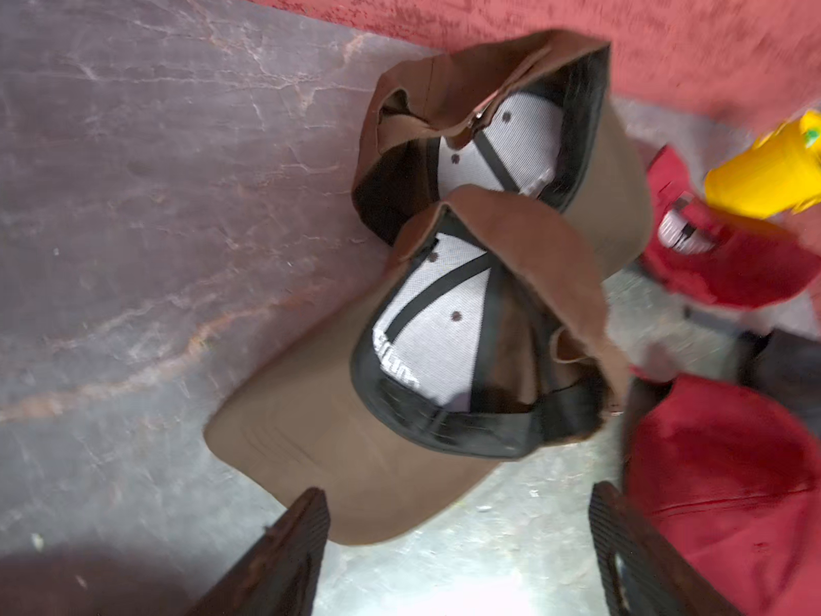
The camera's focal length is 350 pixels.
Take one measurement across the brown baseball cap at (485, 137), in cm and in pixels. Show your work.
Actual span ≈ 20.2 cm
Opposite edges: (365, 119), (640, 162)
Span in the image = √((640 − 365)² + (162 − 119)²) = 278 px
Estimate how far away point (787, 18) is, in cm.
40.0
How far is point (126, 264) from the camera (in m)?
0.22
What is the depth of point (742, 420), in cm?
29.8
